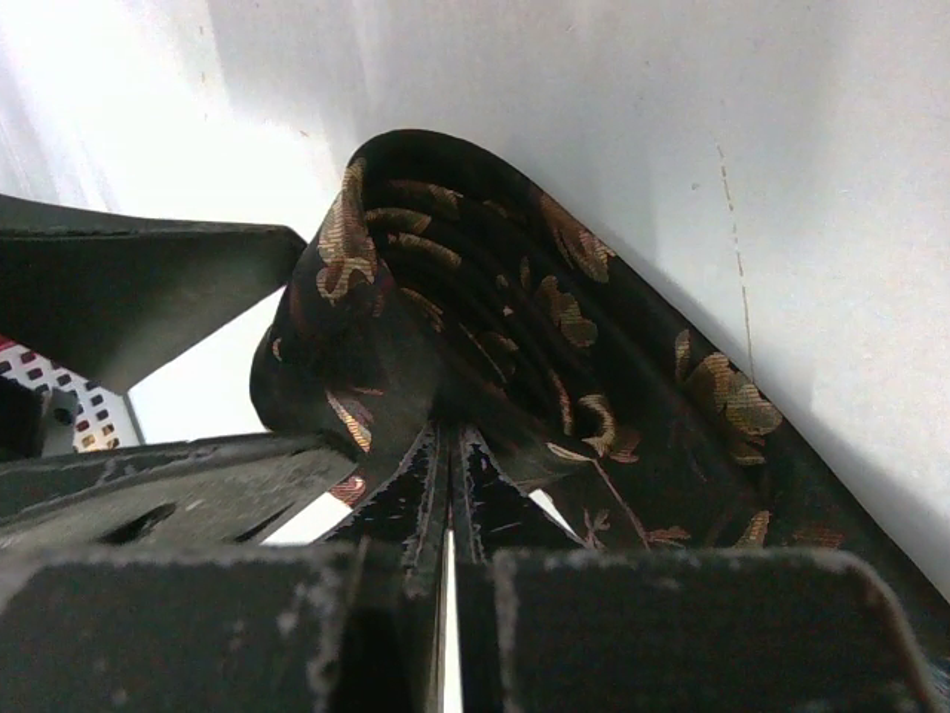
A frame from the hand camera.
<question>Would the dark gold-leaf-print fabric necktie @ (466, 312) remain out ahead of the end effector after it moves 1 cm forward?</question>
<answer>yes</answer>
